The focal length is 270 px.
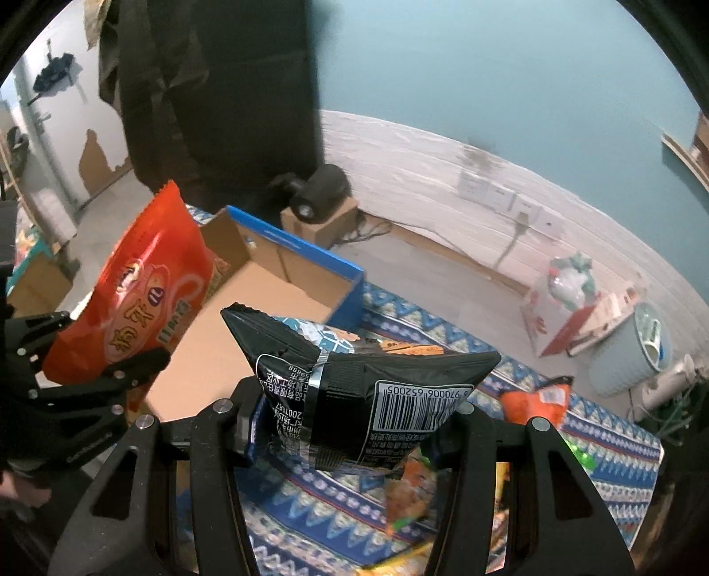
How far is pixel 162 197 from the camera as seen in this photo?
129mm

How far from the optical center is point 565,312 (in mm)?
505

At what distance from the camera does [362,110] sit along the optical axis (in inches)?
28.47

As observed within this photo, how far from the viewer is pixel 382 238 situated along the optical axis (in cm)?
99.5

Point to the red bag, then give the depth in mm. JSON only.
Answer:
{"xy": [138, 301], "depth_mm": 131}

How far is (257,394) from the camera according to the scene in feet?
0.264

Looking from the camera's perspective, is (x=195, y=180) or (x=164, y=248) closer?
(x=164, y=248)

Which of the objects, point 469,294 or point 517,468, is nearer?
point 517,468

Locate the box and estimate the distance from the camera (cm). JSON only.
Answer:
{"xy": [284, 288], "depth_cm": 40.0}

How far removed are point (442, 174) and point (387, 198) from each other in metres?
0.237

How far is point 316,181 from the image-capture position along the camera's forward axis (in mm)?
869

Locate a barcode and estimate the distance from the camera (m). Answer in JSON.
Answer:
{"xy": [410, 409], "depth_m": 0.065}

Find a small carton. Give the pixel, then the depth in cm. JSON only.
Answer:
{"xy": [319, 230], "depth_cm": 87.1}

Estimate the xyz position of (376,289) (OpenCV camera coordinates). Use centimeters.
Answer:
(4.6, 0.4, 38.1)

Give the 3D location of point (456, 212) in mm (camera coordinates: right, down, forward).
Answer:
(361, -236, 798)

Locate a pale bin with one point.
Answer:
[638,350]

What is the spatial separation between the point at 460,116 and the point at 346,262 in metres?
0.604

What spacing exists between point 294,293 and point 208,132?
0.487 metres

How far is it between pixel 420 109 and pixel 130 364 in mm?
815

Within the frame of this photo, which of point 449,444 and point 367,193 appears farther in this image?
point 367,193

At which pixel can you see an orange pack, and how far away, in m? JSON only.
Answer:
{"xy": [536, 403], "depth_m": 0.220}

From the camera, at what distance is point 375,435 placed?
68 mm

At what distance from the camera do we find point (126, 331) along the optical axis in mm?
127
